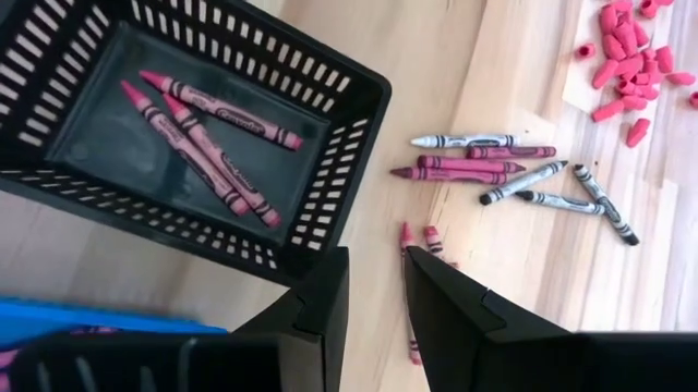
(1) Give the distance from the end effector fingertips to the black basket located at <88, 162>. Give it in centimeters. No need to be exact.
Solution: 16 cm.
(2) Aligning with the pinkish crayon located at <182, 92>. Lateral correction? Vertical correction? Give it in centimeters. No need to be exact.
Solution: 10 cm to the left, then 4 cm up.
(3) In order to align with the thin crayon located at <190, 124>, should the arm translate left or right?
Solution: Left.
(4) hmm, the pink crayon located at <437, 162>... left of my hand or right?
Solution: Right.
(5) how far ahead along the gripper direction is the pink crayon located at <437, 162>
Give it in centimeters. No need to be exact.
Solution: 14 cm.
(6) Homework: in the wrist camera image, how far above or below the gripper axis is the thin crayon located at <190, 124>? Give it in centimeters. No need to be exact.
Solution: 3 cm up.
